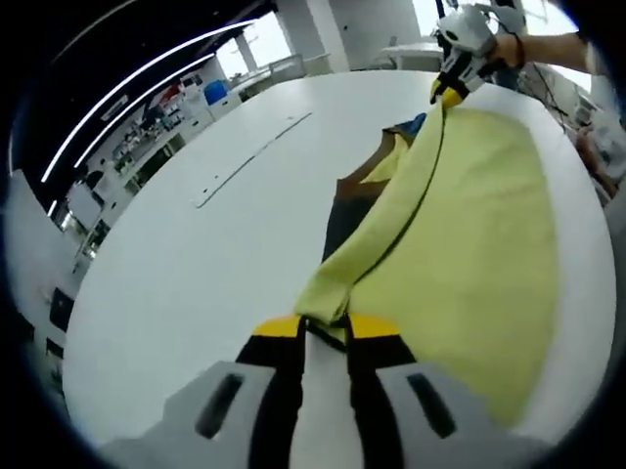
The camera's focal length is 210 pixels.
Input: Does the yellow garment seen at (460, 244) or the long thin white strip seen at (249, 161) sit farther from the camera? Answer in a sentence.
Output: The farther one is the long thin white strip.
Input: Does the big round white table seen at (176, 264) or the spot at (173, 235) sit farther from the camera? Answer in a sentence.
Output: The farther one is the spot at (173, 235).
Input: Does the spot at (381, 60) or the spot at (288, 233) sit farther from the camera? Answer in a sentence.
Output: The farther one is the spot at (381, 60).
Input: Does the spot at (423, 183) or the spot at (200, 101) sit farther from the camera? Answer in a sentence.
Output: The farther one is the spot at (200, 101).
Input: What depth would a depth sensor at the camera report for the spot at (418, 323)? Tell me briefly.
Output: Approximately 10.9 cm.
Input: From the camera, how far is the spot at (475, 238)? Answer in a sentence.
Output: The depth is 12.6 cm.
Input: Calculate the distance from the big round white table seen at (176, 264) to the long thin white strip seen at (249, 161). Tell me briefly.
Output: 20.2 cm
